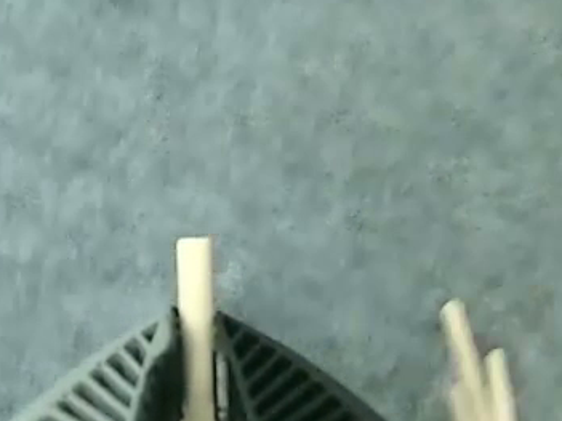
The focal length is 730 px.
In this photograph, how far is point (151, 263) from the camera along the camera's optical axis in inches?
8.15

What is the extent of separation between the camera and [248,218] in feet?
0.731

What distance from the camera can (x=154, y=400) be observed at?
10.9 centimetres

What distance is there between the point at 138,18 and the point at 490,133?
127 millimetres

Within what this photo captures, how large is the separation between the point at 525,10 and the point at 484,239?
0.092m

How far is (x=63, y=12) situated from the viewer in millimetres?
223

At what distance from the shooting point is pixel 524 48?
0.894 feet

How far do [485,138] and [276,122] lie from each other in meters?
0.076

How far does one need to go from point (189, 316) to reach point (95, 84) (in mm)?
111

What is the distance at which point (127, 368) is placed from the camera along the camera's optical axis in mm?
114

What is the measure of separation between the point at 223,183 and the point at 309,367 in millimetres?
117

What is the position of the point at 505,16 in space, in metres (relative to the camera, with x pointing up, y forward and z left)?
(0.071, 0.275, -0.082)

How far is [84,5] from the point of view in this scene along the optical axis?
0.226 meters

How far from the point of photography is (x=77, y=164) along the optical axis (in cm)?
21.1

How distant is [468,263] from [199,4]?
0.122 m

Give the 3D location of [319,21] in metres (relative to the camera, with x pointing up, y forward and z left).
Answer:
(0.065, 0.253, -0.013)

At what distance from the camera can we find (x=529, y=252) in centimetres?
25.0

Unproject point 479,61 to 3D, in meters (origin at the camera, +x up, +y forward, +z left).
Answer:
(0.053, 0.267, -0.071)
